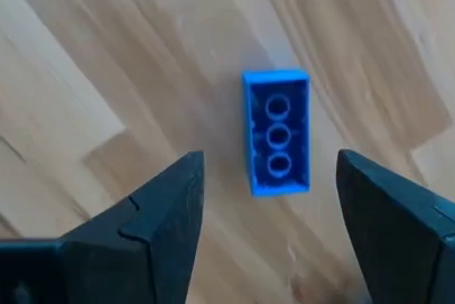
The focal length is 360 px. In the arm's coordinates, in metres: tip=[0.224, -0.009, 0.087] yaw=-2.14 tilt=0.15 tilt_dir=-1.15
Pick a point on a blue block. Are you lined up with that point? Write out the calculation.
Blue block: pixel (276, 102)
Going straight down, the gripper lands at: (248, 102)
Gap right in the image ≈ 0.015 m
Gap up in the image ≈ -0.001 m
Image right, in the arm's axes = (cos(yaw), sin(yaw)) = (cos(-2.14), sin(-2.14)) = (-0.539, -0.842)
Image up, in the arm's axes = (-sin(yaw), cos(yaw)) = (0.842, -0.539)
Move = gap right × image right + gap up × image up = 0.015 × (-0.539, -0.842) + (-0.001) × (0.842, -0.539) = (-0.009, -0.012) m
Target = tip + move = (0.224, -0.009) + (-0.009, -0.012) = (0.215, -0.021) m
Length of the move = √((-0.009)² + (-0.012)²) = 0.015 m
Lined up (within 0.02 m)? 0.015 < 0.02, so yes
